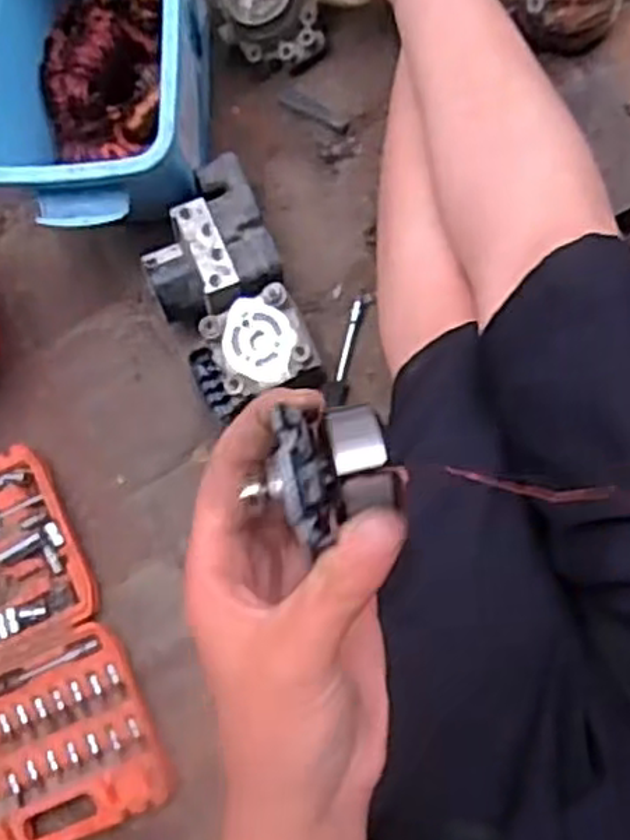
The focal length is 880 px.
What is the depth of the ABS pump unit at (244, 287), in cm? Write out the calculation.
Endpoints: (221, 155), (317, 385)
Actual size ~ 23.2 cm
Size in pixels = sqrt((317 - 221)**2 + (385 - 155)**2) = 249 px
Depth = focal length * actual size / size in pixels = 880 * 23.2 / 249 = 82.0 cm
